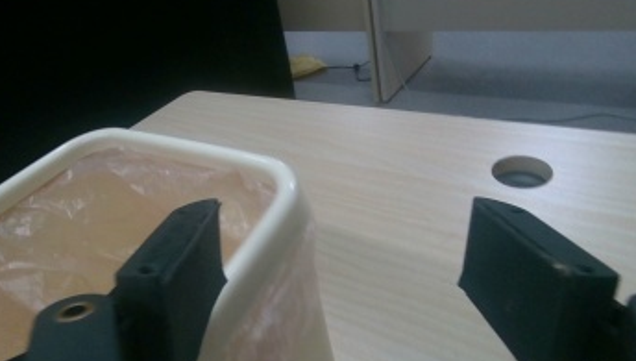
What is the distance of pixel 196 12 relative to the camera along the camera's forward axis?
121.6 cm

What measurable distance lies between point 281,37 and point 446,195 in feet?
4.209

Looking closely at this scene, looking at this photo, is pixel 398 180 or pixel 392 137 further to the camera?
pixel 392 137

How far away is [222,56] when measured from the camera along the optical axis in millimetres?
1331

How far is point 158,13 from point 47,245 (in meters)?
1.074

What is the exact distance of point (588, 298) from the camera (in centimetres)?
6.5

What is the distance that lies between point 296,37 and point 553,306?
2.663 meters

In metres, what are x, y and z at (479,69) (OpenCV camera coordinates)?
(0.801, -0.549, 2.031)

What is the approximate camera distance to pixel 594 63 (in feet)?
6.106

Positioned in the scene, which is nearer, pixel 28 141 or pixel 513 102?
pixel 28 141

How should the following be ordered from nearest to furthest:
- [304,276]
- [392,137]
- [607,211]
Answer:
[304,276] < [607,211] < [392,137]

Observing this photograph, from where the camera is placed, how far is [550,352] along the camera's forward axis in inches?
2.72

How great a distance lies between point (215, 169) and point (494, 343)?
0.198 meters

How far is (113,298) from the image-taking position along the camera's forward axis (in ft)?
0.213

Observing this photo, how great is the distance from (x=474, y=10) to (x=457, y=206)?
138.7 cm

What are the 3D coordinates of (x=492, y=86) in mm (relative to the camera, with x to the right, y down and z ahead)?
(800, -431, 1877)

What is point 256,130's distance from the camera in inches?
21.03

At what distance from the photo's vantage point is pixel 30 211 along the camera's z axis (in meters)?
0.208

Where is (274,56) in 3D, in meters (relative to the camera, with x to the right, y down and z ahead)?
(-0.162, -0.458, 1.503)

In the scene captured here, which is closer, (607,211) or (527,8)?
(607,211)

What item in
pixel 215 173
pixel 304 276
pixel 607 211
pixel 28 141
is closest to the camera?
pixel 304 276

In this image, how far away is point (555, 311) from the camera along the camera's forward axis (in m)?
0.067

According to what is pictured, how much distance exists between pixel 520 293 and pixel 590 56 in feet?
7.574
